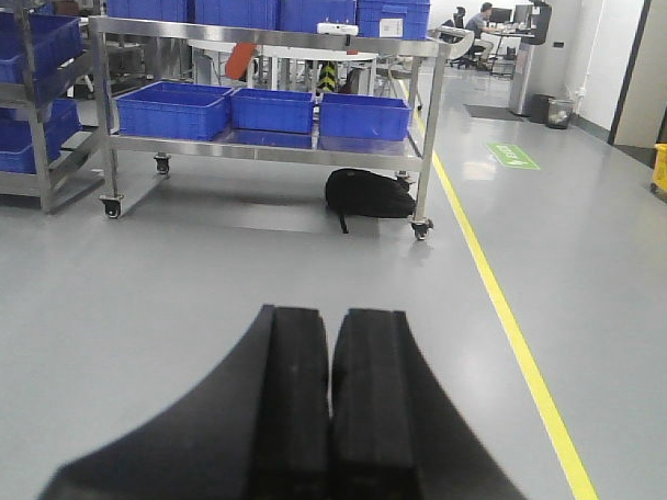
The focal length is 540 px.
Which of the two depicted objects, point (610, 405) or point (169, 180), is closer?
point (610, 405)

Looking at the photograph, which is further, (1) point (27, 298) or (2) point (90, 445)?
(1) point (27, 298)

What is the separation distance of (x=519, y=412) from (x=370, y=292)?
2.233 feet

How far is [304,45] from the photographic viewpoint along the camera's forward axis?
215.0cm

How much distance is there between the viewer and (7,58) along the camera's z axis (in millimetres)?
2376

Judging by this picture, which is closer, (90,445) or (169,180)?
(90,445)

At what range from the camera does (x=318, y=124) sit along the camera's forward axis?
285.7cm

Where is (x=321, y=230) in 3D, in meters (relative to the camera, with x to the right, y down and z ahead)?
(-0.050, -0.087, 2.486)

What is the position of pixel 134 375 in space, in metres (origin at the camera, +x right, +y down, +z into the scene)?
(-0.534, 0.338, 1.474)

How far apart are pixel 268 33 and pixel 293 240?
2.806ft

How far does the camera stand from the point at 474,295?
2044 millimetres

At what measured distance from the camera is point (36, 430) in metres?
1.28

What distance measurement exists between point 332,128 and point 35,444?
6.120 feet

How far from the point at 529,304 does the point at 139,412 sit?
1.38 m

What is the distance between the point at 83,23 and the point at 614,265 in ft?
9.74

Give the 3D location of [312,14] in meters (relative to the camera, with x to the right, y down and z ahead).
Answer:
(-0.088, -0.985, 2.246)

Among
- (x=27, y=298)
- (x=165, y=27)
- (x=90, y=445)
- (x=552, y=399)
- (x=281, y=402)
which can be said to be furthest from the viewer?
(x=165, y=27)

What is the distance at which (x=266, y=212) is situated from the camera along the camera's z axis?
263.5cm

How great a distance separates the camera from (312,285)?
200.2cm

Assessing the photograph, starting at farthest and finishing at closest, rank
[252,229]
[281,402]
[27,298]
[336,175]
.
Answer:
[336,175] > [252,229] > [27,298] > [281,402]

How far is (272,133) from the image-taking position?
262.9 cm

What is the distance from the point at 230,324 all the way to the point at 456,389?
71.0cm

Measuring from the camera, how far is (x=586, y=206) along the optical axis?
3124 mm
